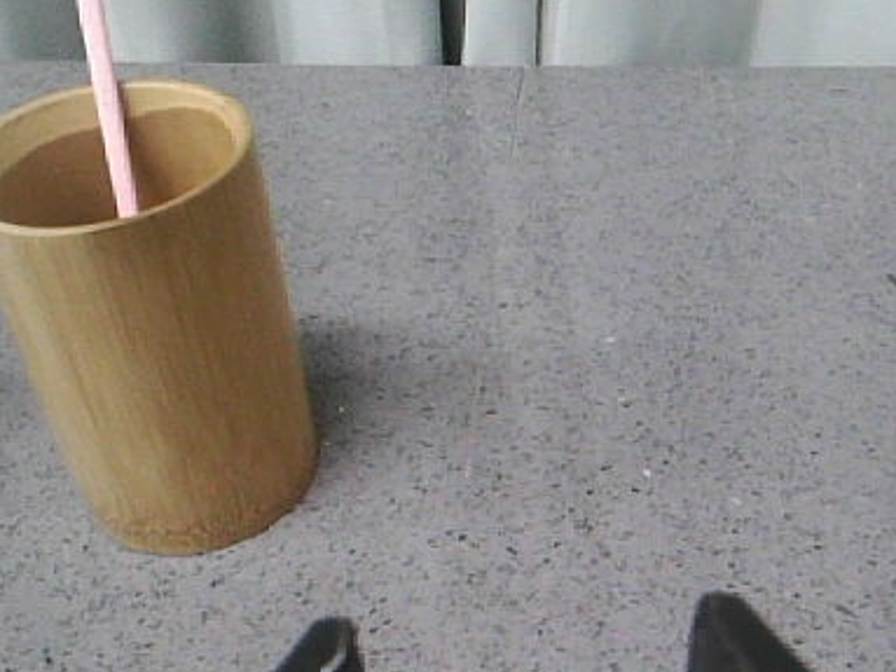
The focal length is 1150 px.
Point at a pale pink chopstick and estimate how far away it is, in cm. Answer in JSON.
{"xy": [92, 29], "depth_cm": 33.9}
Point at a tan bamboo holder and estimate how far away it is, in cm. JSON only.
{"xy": [146, 312], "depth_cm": 30.7}
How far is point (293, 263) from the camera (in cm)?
49.7
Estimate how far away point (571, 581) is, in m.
0.365
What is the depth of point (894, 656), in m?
0.342
